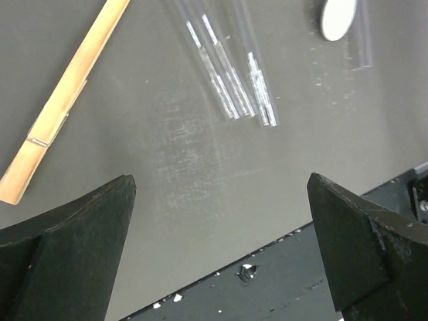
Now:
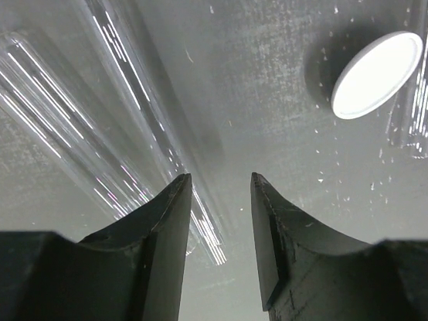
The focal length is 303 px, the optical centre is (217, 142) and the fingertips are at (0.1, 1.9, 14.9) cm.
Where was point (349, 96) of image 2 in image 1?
[330, 22]
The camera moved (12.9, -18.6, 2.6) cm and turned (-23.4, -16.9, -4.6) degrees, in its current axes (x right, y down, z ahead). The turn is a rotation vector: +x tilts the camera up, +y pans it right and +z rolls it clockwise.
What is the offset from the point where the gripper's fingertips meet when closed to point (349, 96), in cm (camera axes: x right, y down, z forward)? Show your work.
In image 1: (330, 22)
Lens distortion: small
Corrected for the turn = (330, 22) rotated by (23.4, 16.9, 4.6) degrees = (542, -197)
Parallax in y = -197 - 96 = -293 px
Pixels from centre = -197 - 142 = -339 px
Depth = (focal length * move down - pixels from centre * move ahead) / parallax = (303 * (-18.6) - (-339) * 2.6) / (-293) = (-5635.8 - (-881.4)) / (-293) = -4754.4 / (-293) = 16.2 cm
Right of the camera = (x - centre x) * depth / focal length = (349 - 217) * 16.2 / 303 = 7.1 cm
Down from the camera = (y - centre y) * depth / focal length = (96 - 142) * 16.2 / 303 = -2.5 cm
From the fingertips = (right, down, depth) - fingertips = (7.1, -2.5, 16.2) - (0.1, 1.9, 14.9) = (7.0, -4.4, 1.3) cm
Between the fingers? no
